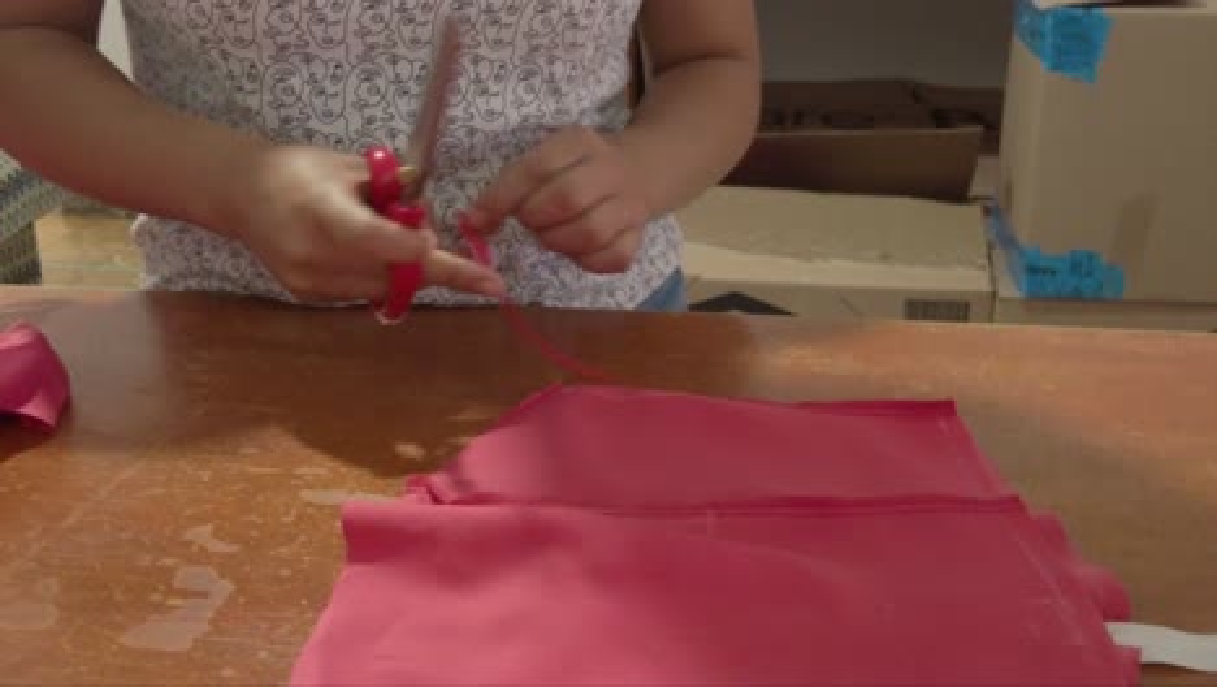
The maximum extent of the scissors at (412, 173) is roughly 0.17 m.
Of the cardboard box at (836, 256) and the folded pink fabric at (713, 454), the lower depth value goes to the folded pink fabric.
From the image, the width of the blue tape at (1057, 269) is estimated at 0.06 m.
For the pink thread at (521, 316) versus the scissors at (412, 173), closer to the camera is the scissors.
